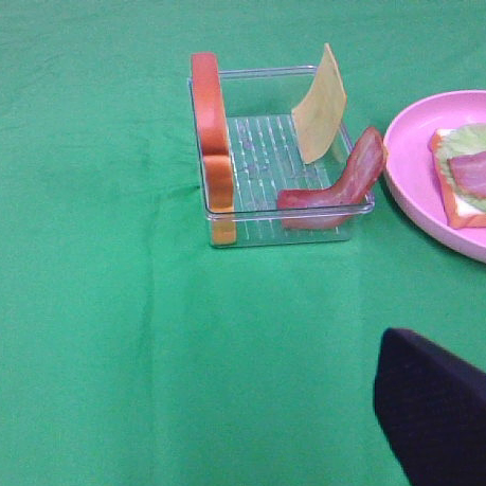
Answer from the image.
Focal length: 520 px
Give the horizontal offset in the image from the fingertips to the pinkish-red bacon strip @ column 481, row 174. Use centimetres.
right 26.8cm
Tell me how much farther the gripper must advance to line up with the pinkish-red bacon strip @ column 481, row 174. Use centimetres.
roughly 32.8cm
